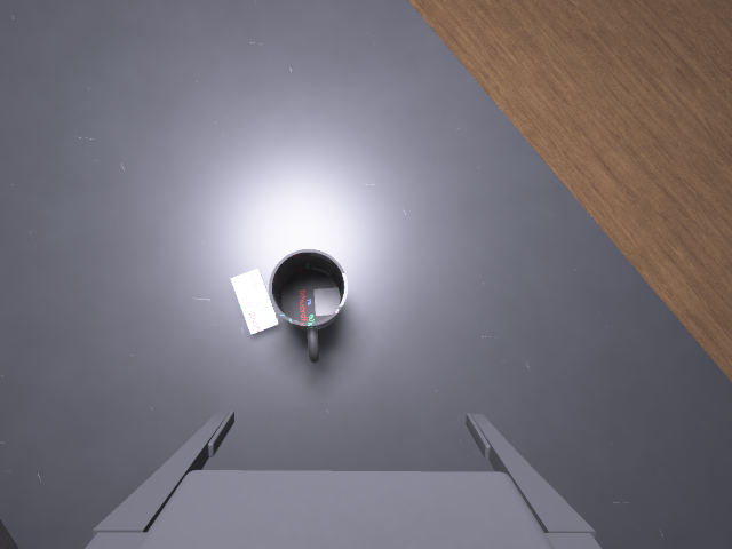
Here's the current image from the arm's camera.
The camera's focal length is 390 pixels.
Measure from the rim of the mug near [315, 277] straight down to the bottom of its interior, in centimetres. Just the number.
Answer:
8.6
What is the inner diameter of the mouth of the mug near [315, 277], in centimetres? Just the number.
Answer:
6.7
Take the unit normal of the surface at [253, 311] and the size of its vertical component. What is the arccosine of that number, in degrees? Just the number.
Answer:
0
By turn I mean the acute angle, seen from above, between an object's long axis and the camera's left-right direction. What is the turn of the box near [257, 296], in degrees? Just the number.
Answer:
68
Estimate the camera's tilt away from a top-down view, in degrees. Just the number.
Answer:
13
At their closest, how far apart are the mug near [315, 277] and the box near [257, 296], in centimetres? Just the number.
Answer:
0.7
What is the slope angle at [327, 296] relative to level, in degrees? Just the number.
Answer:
0
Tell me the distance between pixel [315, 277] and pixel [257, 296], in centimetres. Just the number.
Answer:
6.8
